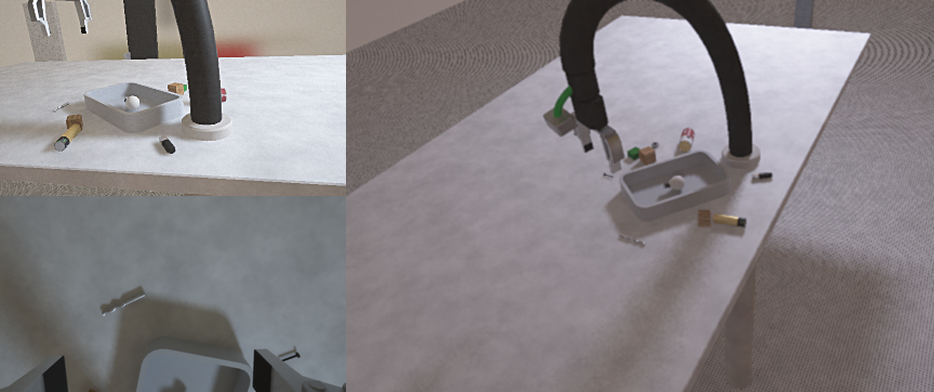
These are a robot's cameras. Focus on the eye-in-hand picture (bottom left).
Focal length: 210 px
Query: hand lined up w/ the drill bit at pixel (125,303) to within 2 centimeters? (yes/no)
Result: No
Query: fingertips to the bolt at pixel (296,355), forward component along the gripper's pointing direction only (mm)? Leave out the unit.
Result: 167
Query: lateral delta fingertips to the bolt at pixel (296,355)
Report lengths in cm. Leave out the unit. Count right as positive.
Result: 18.0
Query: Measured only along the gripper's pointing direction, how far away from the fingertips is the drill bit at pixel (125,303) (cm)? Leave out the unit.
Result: 16.3
